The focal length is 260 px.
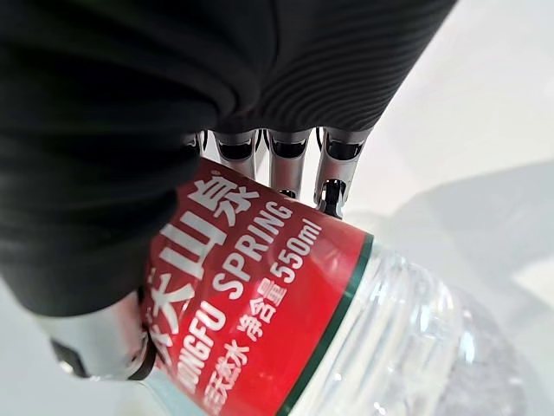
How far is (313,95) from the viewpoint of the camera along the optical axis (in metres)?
0.07

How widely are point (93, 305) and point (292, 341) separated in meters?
0.05

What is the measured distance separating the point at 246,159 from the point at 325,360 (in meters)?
0.09

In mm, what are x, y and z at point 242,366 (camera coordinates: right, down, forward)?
(-8, 42, 74)

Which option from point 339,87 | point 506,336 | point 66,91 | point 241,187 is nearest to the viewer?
point 66,91

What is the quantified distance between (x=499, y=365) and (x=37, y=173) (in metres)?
0.12

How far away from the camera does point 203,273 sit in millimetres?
78

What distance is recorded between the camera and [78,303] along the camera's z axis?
0.06 m

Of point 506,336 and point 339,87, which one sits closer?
point 339,87

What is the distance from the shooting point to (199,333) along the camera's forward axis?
76mm

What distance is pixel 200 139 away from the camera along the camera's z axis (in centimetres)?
7.9

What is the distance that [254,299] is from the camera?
3.00 inches

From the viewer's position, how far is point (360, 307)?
7.6 cm

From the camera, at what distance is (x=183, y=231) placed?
8.2cm

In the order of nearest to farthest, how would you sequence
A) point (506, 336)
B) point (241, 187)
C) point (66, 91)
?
1. point (66, 91)
2. point (241, 187)
3. point (506, 336)

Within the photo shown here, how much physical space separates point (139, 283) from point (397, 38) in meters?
0.09

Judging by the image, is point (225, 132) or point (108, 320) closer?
point (108, 320)

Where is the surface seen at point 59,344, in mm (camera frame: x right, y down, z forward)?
(-56, 33, 69)

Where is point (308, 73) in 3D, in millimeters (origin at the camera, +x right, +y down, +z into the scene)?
(9, -33, 60)

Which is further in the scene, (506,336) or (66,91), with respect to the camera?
(506,336)

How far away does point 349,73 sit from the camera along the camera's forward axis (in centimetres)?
6.1

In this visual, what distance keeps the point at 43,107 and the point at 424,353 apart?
102mm

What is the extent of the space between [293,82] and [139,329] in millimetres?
82
